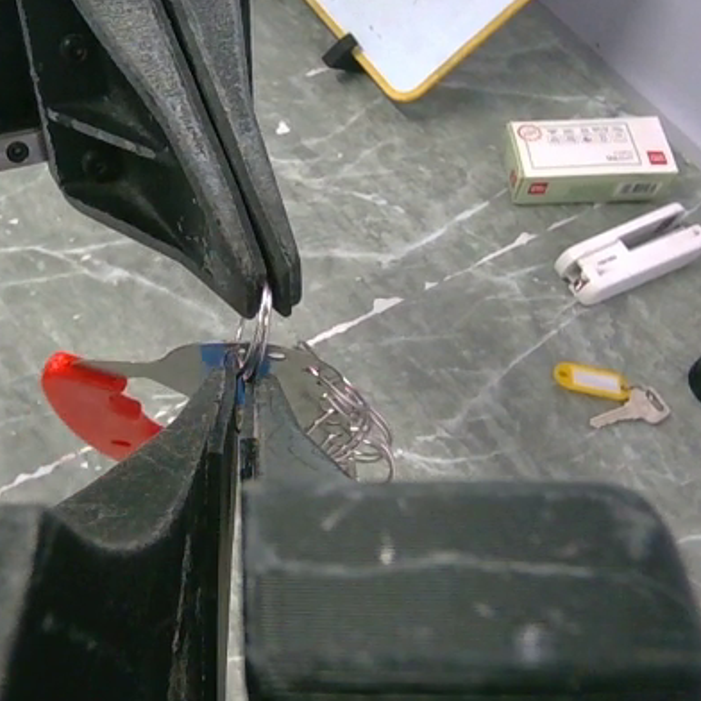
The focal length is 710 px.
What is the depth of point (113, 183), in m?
0.19
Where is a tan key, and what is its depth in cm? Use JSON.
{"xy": [646, 406], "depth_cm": 44.6}
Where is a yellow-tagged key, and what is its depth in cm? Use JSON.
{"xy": [574, 376], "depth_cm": 45.4}
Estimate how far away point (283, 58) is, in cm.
61.4
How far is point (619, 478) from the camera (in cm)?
42.6
